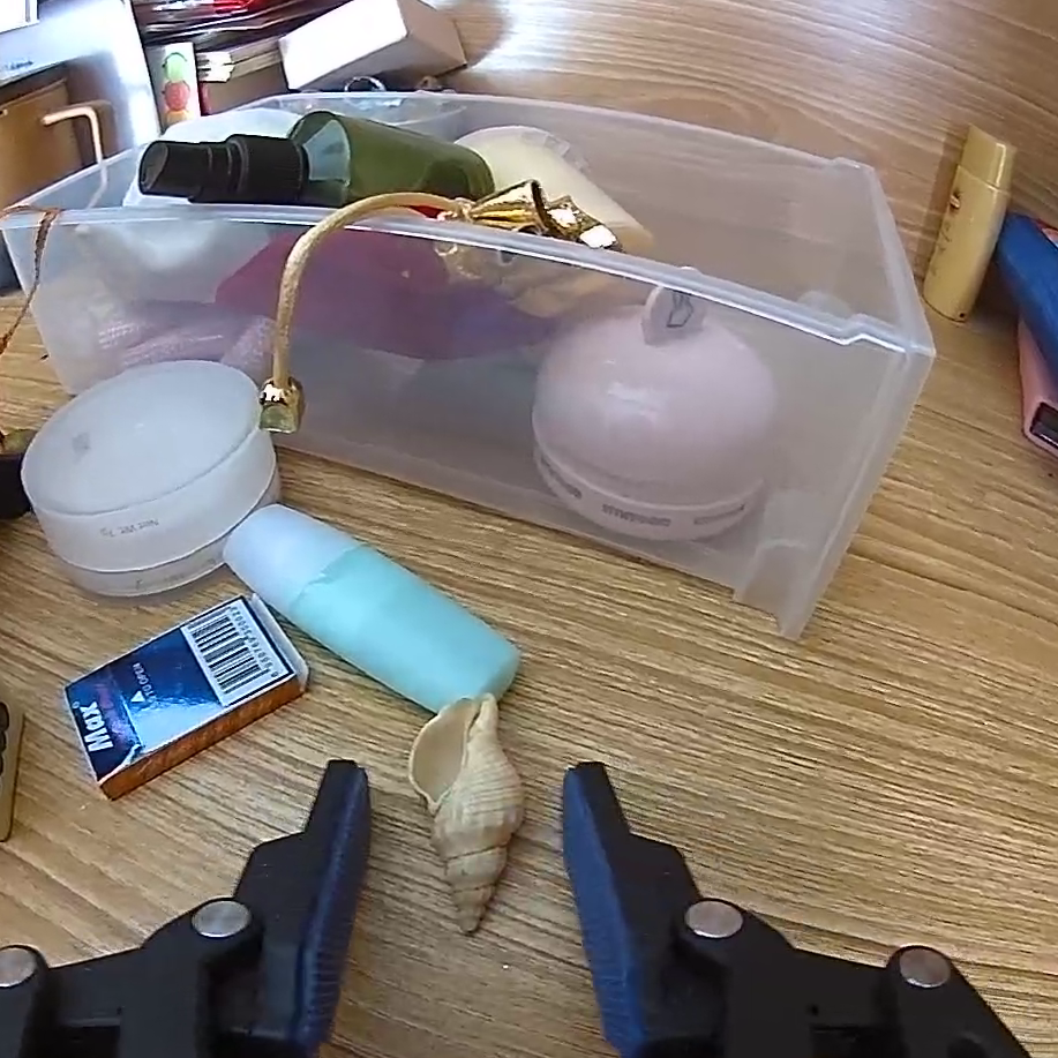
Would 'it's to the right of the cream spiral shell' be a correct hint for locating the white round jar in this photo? No.
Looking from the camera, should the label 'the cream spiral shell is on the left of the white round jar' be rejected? Yes.
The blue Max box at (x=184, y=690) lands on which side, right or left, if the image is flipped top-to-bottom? Left.
